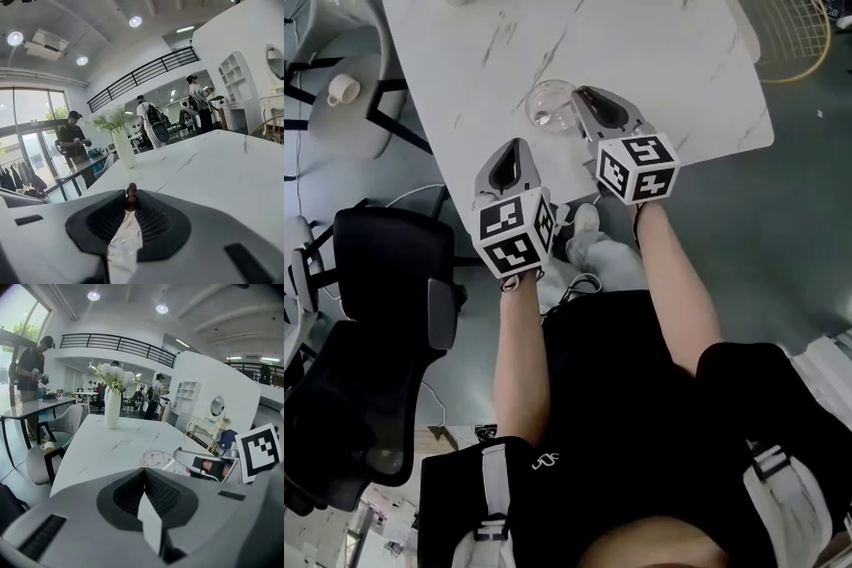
Operator: What is the depth value of the spot at pixel (49, 153)? (in m)
Robot: about 2.75 m
Operator: What is the depth value of the spot at pixel (170, 80)? (in m)
Robot: about 3.54 m
Operator: What is the depth value of the spot at pixel (86, 68)? (in m)
Robot: about 4.54 m
Operator: What is the depth value of the spot at pixel (69, 110)? (in m)
Robot: about 4.03 m
